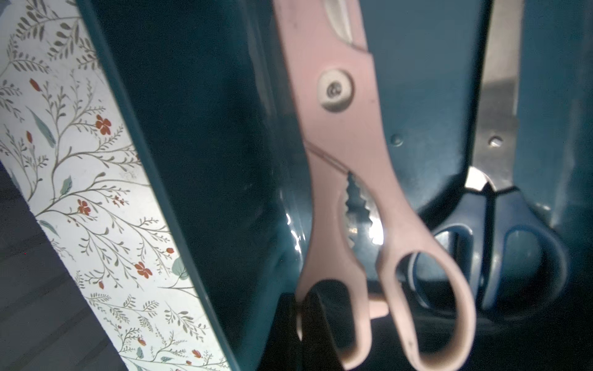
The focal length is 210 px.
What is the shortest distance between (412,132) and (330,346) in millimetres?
87

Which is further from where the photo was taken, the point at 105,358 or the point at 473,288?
the point at 105,358

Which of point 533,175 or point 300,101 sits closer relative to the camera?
point 300,101

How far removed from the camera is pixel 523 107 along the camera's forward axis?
0.265ft

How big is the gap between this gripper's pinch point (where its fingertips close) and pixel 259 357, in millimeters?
31

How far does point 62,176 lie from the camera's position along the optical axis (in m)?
0.186

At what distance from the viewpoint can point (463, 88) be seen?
8.4 centimetres

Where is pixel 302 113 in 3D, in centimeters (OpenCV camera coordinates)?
(0.2, -2.0, 6.2)

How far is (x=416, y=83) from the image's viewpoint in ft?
0.288

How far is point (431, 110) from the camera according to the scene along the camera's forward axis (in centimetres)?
9.0

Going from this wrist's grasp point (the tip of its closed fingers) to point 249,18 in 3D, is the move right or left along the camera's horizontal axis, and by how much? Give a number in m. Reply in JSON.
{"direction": "left", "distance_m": 0.023}

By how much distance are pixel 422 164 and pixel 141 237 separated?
0.729ft

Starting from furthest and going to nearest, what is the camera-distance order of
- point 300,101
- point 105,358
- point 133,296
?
point 105,358 → point 133,296 → point 300,101

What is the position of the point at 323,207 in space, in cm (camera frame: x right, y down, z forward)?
(1.0, 0.8, 7.2)

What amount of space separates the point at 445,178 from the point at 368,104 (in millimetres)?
66

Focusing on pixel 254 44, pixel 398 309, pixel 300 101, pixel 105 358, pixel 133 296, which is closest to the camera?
pixel 300 101

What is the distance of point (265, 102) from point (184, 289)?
17.8cm

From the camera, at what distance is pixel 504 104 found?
3.20 inches

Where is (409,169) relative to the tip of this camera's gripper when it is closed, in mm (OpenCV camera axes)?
(56, -57, 7)

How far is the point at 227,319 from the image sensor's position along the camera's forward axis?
3.27 inches

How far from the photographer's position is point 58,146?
17.4 centimetres

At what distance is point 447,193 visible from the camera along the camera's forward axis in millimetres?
102

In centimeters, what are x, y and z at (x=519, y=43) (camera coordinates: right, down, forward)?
(8.0, -4.7, 7.4)

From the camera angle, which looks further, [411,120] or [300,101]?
[411,120]

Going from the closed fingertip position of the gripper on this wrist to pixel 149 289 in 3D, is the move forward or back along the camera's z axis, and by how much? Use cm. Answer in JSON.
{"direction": "forward", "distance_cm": 11.2}

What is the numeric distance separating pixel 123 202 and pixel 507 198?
0.839 feet

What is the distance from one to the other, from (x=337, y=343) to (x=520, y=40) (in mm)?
147
